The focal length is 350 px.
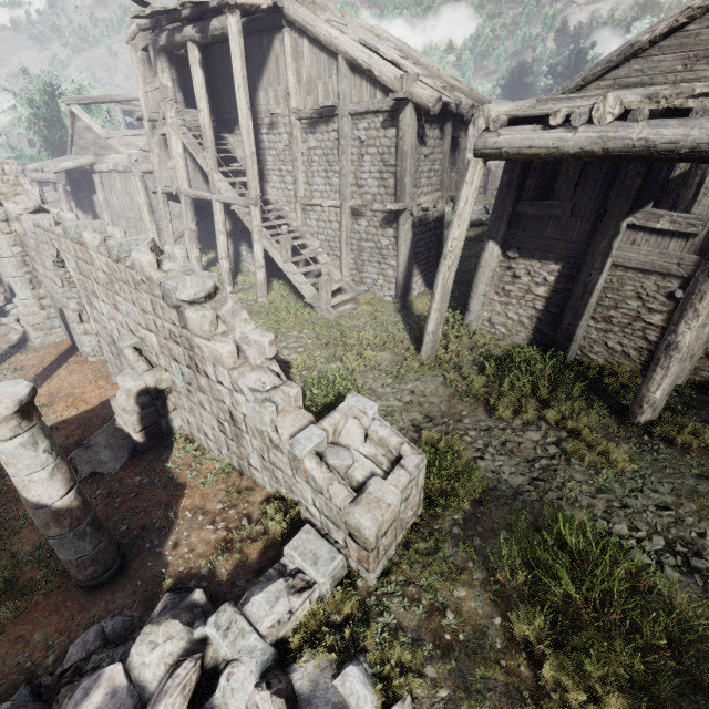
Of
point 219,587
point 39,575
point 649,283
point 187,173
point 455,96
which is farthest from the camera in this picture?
point 187,173

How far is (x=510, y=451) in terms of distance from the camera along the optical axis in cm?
646

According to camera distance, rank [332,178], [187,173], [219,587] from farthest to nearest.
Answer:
[187,173] > [332,178] > [219,587]

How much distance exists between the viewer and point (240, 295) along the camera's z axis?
1487 centimetres

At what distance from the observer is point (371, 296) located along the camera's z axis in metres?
13.7

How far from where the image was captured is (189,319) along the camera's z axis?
18.1 feet

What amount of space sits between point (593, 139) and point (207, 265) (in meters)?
18.1

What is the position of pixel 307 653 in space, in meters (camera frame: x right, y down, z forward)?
(-0.50, 3.18, 3.78)

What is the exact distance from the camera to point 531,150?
6.71 metres

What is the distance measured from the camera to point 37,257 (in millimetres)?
10758

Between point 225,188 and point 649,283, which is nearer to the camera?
point 649,283

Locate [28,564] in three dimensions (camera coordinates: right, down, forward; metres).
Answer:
(-5.18, 3.33, 5.62)

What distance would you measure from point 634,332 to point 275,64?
14316 millimetres

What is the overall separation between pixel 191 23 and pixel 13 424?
14.1 metres

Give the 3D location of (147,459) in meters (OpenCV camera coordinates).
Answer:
(-4.33, 2.19, 7.42)

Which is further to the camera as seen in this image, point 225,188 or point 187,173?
point 187,173

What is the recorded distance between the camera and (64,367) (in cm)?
1119

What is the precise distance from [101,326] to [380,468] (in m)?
8.33

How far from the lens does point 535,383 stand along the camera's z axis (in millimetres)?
8031

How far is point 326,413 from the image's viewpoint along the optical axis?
25.8 ft

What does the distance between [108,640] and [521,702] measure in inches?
186

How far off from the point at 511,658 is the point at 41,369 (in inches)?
551
